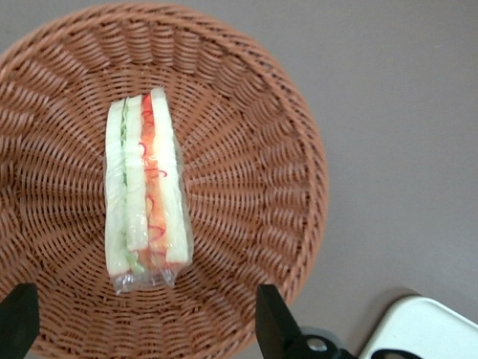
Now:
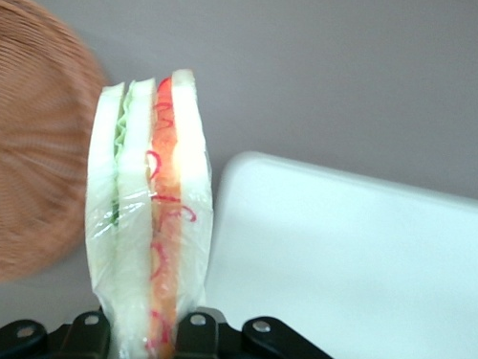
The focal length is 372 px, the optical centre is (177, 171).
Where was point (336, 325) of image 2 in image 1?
out of view
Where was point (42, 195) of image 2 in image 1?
[183, 278]
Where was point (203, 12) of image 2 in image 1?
[421, 123]
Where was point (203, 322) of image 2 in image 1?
on the gripper
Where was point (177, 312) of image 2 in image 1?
moved
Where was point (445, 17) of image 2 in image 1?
out of view
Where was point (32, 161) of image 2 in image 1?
hidden
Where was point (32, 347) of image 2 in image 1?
on the gripper
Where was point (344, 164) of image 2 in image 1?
out of view
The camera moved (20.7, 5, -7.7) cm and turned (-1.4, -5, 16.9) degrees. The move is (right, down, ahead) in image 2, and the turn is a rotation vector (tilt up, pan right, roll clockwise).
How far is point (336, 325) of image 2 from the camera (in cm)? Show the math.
Same point in image 1: out of view, so can't triangulate
Estimated depth ~ 43.5 cm
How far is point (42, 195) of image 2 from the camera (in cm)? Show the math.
Same point in image 1: (183, 278)
Lens distortion: small
With the camera's turn undone = (183, 278) rotated by (1.4, 5, -16.9) degrees = (245, 258)
Disparity in x = 245 - 42 = 203 px
Pixels from centre = 245 - 177 = 68 px
Depth = (focal length * move right - pixels from centre * move ahead) / disparity = (372 * 20.7 - 68 * (-7.7)) / 203 = (7700.4 - (-523.6)) / 203 = 8224 / 203 = 40.5 cm
